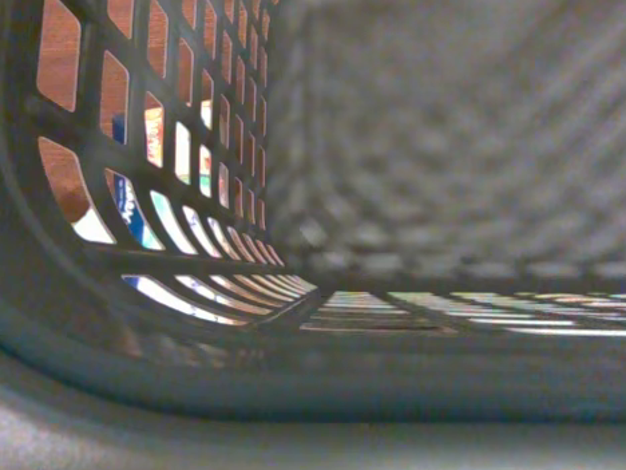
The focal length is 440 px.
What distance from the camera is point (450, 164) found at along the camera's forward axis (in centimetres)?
29.8

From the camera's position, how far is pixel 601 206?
28.7 cm

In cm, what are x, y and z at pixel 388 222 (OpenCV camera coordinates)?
(4.9, -0.8, 29.3)

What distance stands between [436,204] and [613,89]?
0.457 ft

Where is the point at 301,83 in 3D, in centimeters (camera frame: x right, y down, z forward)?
(-0.9, -10.9, 31.4)

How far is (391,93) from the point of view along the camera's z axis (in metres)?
0.309

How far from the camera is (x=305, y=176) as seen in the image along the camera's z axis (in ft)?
0.989

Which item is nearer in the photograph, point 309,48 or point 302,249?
point 302,249

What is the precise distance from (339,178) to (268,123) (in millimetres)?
64

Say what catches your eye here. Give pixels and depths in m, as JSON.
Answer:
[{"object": "basket", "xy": [411, 169], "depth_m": 0.299}]

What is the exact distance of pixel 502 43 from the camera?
1.021ft

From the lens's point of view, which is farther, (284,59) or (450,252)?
(284,59)

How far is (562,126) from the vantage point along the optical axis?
29.8cm

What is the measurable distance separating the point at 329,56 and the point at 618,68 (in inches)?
7.56

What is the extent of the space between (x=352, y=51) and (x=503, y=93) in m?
0.108

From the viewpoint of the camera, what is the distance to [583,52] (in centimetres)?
30.6

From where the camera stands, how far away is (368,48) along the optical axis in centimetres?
31.6
